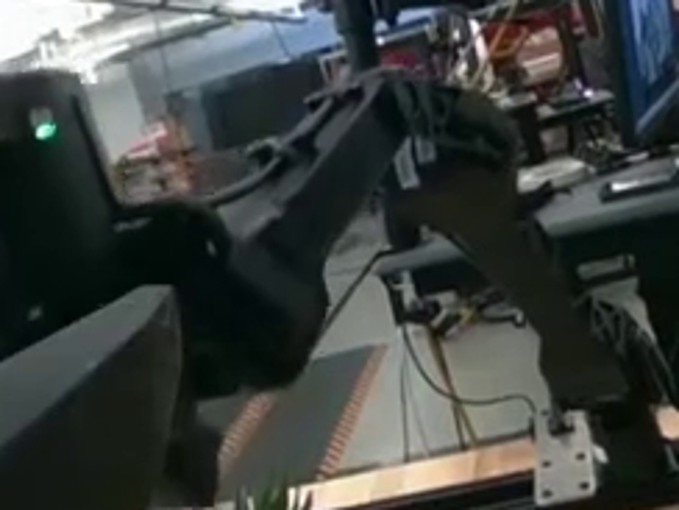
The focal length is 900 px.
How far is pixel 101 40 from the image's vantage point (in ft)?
16.52

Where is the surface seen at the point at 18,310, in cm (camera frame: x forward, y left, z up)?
(25.8, 9.0, -1.5)

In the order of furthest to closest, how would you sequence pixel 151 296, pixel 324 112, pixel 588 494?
pixel 588 494 > pixel 324 112 > pixel 151 296

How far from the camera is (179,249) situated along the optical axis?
0.30 meters

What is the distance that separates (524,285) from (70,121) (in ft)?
1.29

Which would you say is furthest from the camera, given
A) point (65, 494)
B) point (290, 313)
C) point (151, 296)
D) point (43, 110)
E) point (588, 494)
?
point (588, 494)

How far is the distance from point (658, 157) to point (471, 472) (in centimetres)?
66.8

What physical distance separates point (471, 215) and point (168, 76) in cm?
479.9

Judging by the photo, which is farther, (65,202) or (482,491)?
(482,491)

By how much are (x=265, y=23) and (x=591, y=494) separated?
185.72 inches

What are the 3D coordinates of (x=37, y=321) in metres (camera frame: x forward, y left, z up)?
(0.261, 0.085, -0.018)

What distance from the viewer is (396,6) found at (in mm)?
1251

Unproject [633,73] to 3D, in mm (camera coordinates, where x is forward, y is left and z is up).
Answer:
(1037, -347, 214)

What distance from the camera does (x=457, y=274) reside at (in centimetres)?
122.2

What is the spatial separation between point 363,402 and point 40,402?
3547 mm

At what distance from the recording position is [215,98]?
5167mm

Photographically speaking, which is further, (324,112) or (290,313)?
(324,112)

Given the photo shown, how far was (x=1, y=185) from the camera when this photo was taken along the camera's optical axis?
252mm

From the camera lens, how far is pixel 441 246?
1235 millimetres

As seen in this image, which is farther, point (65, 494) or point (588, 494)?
point (588, 494)

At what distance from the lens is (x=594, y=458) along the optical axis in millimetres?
771

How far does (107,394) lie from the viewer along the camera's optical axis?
0.282 feet
